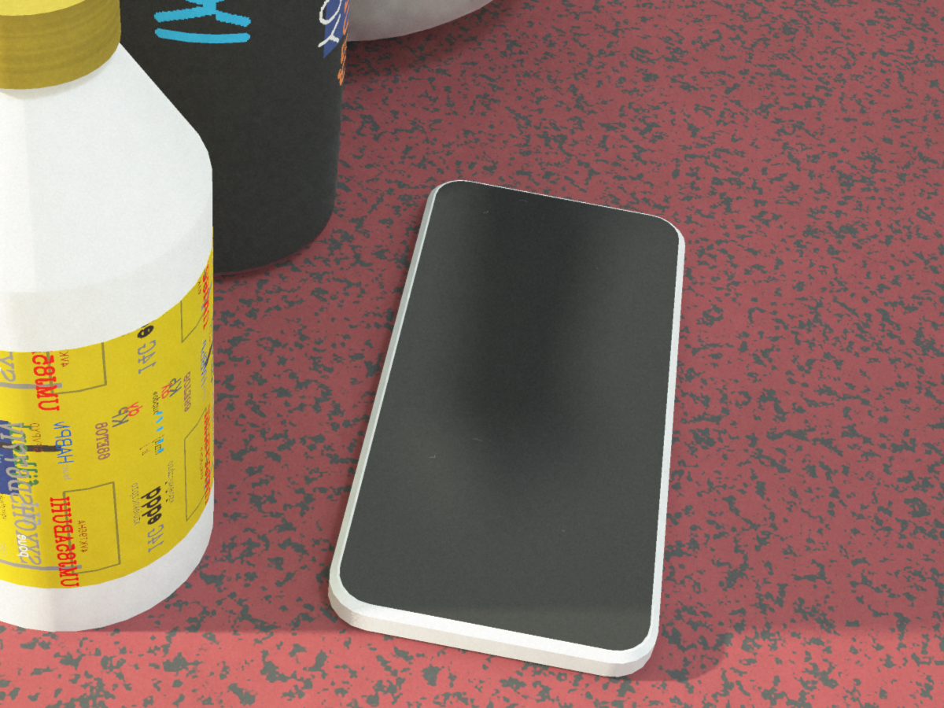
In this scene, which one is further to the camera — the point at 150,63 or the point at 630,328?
the point at 630,328

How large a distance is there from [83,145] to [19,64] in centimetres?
1.7

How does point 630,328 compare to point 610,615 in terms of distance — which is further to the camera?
point 630,328

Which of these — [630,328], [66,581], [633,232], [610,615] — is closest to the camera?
[66,581]

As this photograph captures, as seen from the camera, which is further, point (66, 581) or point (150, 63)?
point (150, 63)

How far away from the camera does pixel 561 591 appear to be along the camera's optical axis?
1.040ft

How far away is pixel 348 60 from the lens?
45.4 cm

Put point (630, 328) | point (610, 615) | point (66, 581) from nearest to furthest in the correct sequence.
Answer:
point (66, 581)
point (610, 615)
point (630, 328)

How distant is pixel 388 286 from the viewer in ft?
1.27

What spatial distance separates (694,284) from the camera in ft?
1.32

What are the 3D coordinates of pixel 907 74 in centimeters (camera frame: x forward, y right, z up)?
(48.4, 13.9, 8.9)

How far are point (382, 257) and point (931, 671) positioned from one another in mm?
168

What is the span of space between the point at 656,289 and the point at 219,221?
0.11 meters

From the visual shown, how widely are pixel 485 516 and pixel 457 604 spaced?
0.02m

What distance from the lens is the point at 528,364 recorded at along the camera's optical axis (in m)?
0.36

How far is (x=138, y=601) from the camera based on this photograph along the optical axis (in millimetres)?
307

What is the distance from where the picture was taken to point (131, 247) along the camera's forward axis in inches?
9.60

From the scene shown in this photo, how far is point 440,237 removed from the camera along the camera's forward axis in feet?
1.28

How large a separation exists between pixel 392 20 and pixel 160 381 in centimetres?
18.2

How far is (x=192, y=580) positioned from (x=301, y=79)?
4.55 inches

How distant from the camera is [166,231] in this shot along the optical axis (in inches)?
9.78

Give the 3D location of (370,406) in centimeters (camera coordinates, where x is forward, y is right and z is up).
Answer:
(35.8, -2.4, -1.2)

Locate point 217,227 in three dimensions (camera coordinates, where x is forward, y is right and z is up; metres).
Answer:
(0.365, -0.061, 0.030)
